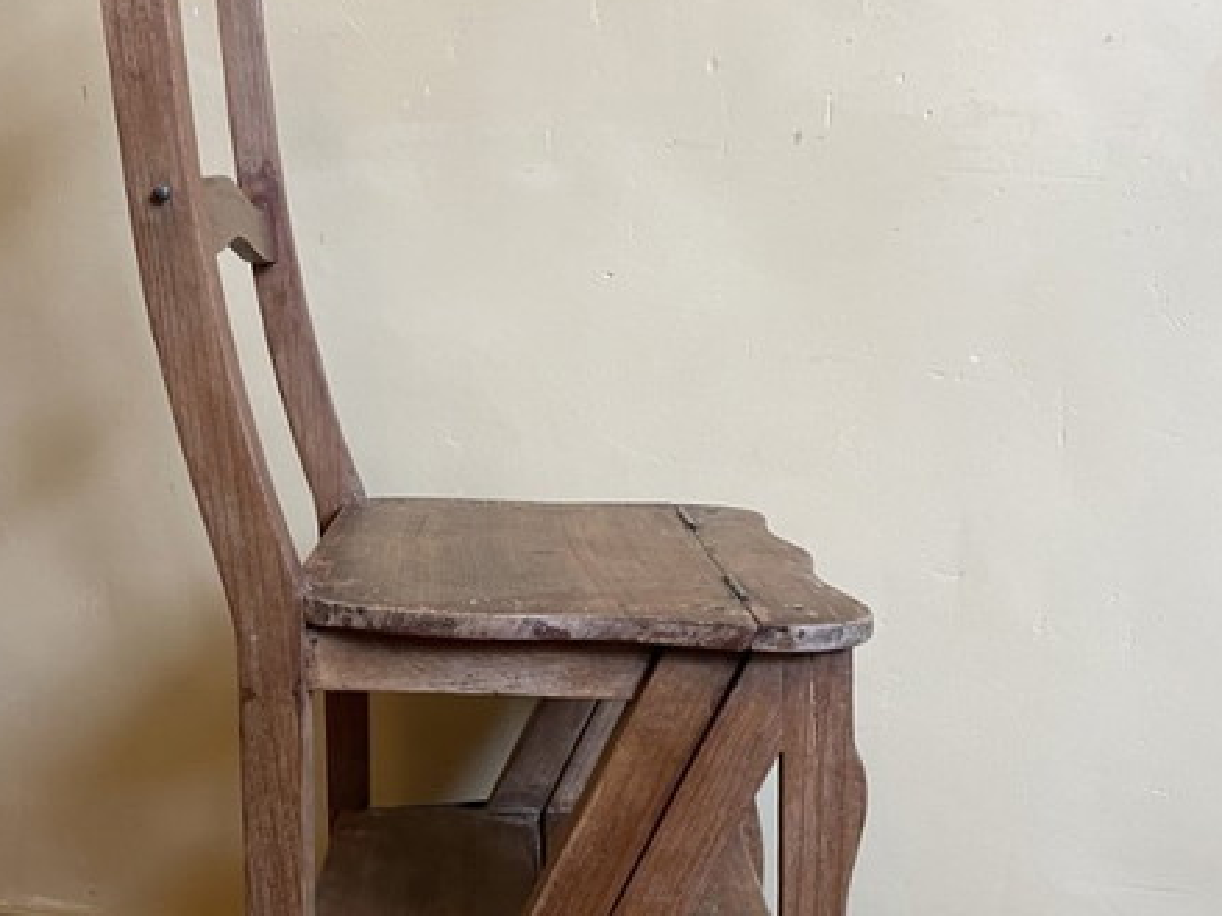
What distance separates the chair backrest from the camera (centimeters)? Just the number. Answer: 78.9
